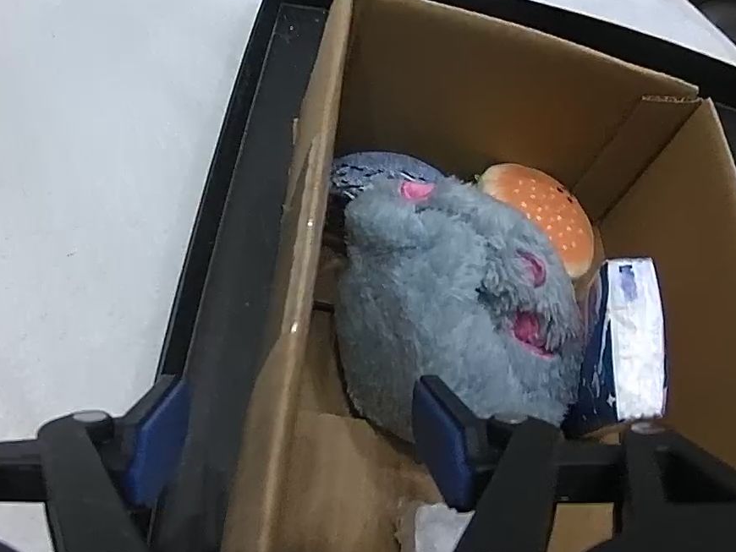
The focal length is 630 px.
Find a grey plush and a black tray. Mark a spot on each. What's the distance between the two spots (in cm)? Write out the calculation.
Grey plush: at (446, 302), depth ≈ 17.3 cm
Black tray: at (226, 226), depth ≈ 25.9 cm
Gap across the image ≈ 7.5 cm
Depth gap = 25.9 - 17.3 = 8.6 cm
Distance = sqrt(gap across the image^2 + depth gap^2) = sqrt(7.5^2 + 8.6^2) = 11.4 cm
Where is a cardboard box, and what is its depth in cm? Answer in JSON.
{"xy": [725, 285], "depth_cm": 17.5}
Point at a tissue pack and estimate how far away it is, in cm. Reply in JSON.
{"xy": [632, 336], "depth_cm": 16.4}
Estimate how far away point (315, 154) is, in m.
0.154
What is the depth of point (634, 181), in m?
0.243
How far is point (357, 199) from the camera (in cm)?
19.7
